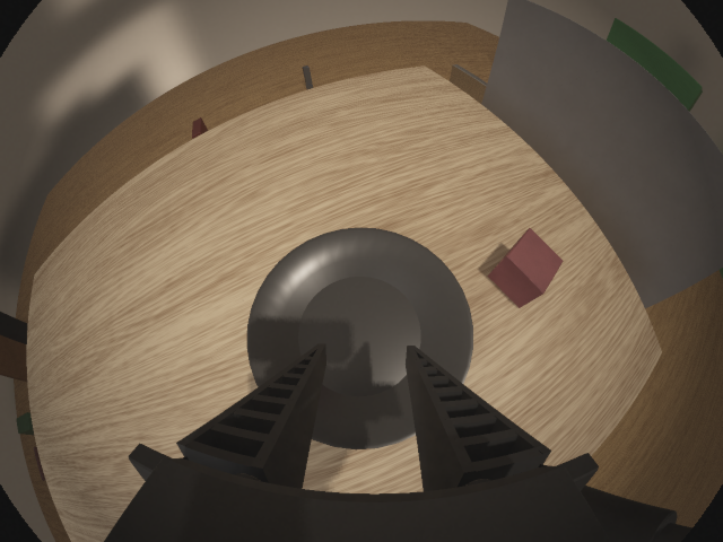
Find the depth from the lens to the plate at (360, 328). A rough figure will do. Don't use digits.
Nineteen centimetres
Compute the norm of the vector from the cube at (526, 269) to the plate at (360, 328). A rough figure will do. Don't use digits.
Thirteen centimetres
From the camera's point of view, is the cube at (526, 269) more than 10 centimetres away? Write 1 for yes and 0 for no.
1
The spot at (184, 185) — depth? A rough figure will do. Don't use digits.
Twenty-seven centimetres
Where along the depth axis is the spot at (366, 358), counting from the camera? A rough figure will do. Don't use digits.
Eighteen centimetres
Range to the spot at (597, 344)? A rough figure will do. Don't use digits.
Seventeen centimetres
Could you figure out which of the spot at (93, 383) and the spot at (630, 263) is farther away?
The spot at (630, 263)
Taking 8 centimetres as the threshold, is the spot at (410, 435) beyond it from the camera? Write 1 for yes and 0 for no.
1
